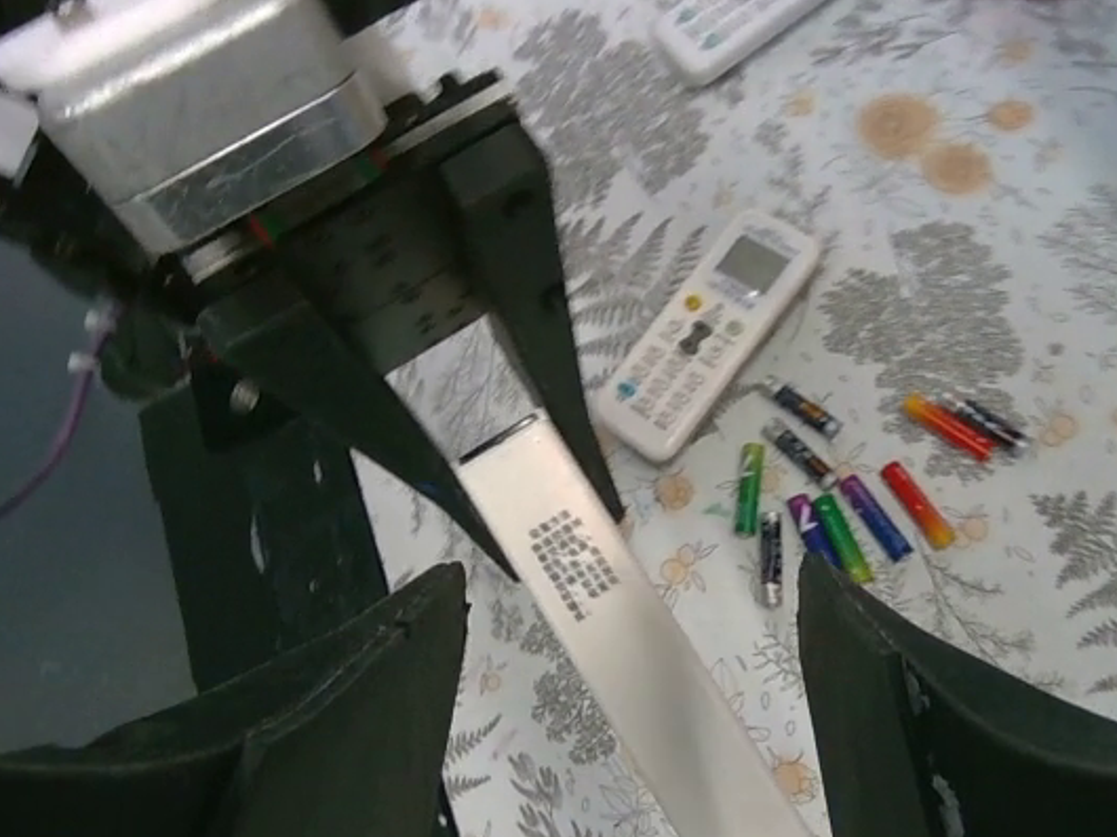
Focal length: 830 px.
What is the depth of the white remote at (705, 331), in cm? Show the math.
Physical size ≈ 13.0 cm
Edge pixels: (624, 441), (786, 225)
Size in pixels = sqrt((786 - 624)^2 + (441 - 225)^2) = 270 px
Distance = focal length * physical size / size in pixels = 830 * 13.0 / 270 = 40.0 cm
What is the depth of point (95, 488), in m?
0.496
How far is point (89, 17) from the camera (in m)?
0.110
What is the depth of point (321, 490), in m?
0.454
